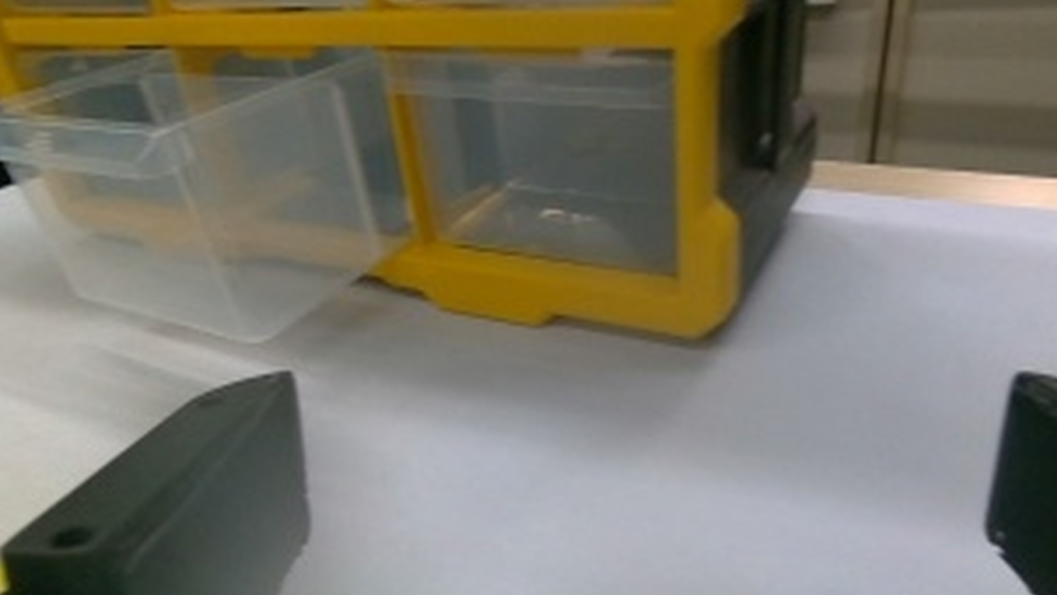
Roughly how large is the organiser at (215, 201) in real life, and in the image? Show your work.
Real size: about 13.8 cm
Edge pixels: (26, 196), (400, 196)
Size in pixels = 400 - 26 = 374 px
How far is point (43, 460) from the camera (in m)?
0.262
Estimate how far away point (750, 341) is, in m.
0.286
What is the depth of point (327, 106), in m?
0.270
